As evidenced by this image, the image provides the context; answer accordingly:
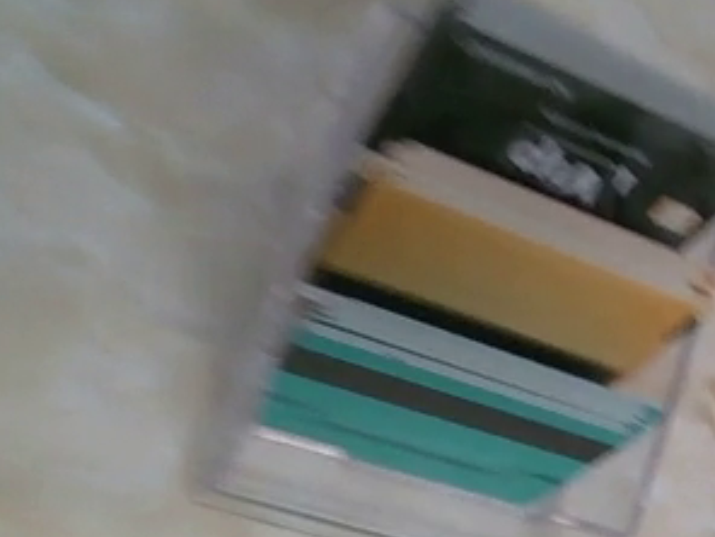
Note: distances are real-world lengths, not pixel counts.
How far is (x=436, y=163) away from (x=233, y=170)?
7.7 centimetres

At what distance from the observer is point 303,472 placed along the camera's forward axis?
254mm

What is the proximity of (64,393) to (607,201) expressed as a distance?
145 mm

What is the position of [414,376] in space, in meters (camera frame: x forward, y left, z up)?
(0.216, -0.013, -0.025)

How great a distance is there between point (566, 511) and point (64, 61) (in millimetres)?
187

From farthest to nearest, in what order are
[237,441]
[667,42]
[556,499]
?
1. [667,42]
2. [556,499]
3. [237,441]

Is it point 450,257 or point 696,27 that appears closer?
point 450,257

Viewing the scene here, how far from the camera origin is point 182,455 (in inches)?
9.80

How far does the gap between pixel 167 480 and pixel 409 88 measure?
0.116 m

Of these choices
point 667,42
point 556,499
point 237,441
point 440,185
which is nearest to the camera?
point 440,185

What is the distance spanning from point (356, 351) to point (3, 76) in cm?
12.1

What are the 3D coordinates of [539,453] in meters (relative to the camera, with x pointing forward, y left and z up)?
(0.237, -0.047, -0.047)

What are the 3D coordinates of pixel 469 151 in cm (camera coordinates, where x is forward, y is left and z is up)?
(23.4, -2.8, 2.8)

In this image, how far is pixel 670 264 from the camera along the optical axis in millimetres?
223

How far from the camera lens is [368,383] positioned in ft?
0.722

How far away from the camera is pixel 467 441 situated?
0.778 ft

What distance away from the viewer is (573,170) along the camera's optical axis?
23.4 centimetres

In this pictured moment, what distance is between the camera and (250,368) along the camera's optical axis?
259 millimetres

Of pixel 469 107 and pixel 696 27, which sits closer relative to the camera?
pixel 469 107

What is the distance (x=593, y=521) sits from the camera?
276 millimetres

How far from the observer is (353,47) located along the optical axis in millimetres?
287

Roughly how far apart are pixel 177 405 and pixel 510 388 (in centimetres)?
8.9

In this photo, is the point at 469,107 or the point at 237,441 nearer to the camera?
the point at 469,107
